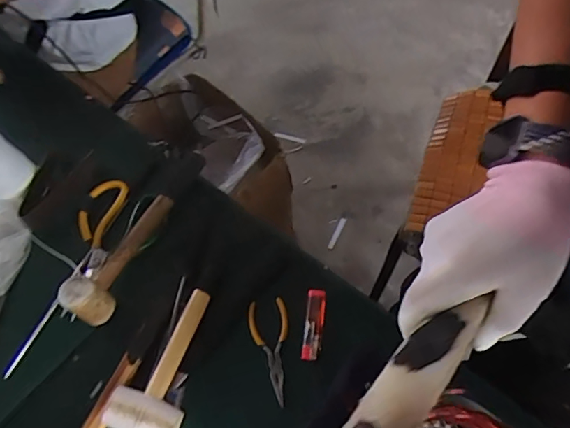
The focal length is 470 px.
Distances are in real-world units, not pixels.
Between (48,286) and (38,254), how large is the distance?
45mm

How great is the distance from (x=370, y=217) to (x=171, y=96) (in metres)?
0.70

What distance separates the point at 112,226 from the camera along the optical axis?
25.29 inches

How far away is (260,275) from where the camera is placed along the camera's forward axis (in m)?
0.60

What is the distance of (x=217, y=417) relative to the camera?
0.54 metres

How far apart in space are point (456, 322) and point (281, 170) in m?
0.80

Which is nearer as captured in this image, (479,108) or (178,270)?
(178,270)

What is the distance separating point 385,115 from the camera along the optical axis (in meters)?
1.79

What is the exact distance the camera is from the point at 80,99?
754mm

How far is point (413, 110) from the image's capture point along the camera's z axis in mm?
1798

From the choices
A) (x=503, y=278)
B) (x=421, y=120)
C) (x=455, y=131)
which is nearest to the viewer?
(x=503, y=278)

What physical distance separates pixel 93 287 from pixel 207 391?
0.589 ft

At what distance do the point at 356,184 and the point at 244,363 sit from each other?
1077 mm

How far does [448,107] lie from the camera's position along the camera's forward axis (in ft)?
3.31

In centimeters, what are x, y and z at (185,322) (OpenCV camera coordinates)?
(-12.0, 13.1, 57.0)

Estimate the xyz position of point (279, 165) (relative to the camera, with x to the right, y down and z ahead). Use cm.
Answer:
(-1.4, -11.1, 107.4)

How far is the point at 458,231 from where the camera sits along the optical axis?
0.32 m

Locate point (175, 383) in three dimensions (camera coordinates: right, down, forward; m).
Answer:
(-0.128, 0.198, 0.551)

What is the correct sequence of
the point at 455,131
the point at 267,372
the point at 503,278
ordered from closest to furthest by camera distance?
the point at 503,278 → the point at 267,372 → the point at 455,131

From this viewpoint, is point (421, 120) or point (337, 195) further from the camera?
point (421, 120)

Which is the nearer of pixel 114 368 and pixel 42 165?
pixel 114 368

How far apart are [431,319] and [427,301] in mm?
13

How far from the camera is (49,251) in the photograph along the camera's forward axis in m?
0.63
